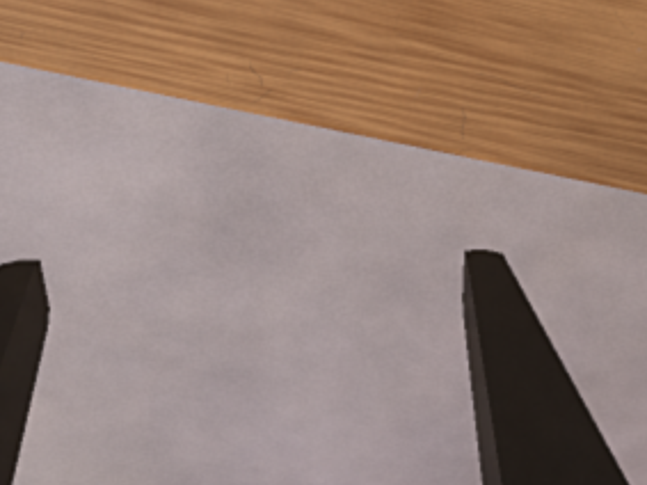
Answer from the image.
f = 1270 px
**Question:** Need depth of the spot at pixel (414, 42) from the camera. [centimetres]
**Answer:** In this image, the depth of the spot at pixel (414, 42) is roughly 25.7 cm.

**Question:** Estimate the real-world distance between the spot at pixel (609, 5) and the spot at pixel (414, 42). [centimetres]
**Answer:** From the spot at pixel (609, 5) to the spot at pixel (414, 42) it is 4.0 cm.

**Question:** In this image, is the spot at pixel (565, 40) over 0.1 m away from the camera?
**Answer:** Yes

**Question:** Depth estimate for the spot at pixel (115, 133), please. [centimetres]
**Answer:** From where the picture was taken, the spot at pixel (115, 133) is about 27.4 cm away.

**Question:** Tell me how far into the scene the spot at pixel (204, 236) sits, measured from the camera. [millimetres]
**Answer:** The distance from the camera to the spot at pixel (204, 236) is 299 mm.

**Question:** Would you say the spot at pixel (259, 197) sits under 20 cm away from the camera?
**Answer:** No

